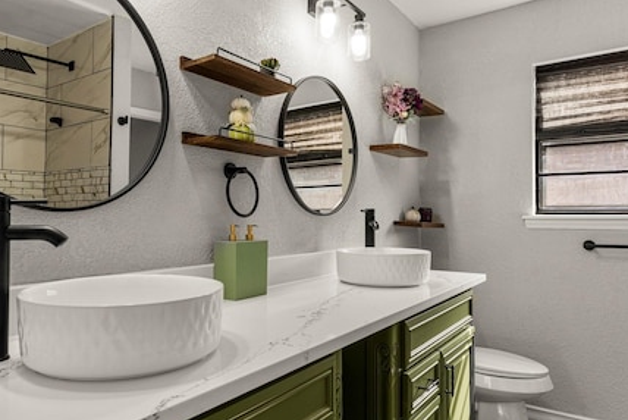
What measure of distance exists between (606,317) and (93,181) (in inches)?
99.1

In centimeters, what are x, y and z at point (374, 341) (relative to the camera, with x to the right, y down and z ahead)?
(16, 35, 127)

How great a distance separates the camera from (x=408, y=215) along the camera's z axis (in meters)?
2.70

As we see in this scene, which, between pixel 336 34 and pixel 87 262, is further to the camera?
pixel 336 34

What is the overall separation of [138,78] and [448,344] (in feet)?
4.38

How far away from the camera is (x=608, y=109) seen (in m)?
2.54

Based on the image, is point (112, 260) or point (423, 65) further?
point (423, 65)

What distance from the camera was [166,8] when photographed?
1.32 m

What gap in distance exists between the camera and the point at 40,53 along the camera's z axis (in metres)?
1.03

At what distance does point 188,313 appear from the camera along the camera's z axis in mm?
751

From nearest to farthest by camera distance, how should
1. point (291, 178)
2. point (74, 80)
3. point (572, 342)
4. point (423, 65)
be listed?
point (74, 80), point (291, 178), point (572, 342), point (423, 65)

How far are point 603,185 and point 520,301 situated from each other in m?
0.75

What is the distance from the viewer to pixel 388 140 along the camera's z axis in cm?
256

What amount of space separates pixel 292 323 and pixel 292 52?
1.16 metres

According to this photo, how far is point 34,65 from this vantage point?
1.01m

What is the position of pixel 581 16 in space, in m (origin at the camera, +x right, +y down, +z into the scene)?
(1.41, -1.03, 2.58)

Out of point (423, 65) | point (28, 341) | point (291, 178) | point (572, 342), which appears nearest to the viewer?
point (28, 341)

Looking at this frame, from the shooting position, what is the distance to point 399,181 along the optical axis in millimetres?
2729

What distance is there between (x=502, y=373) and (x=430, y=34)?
203 centimetres

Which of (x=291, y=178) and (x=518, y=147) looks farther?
(x=518, y=147)

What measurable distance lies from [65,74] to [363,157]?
1514mm

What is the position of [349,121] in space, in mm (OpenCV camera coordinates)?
(163, -418, 2206)

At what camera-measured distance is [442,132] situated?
2.93 m
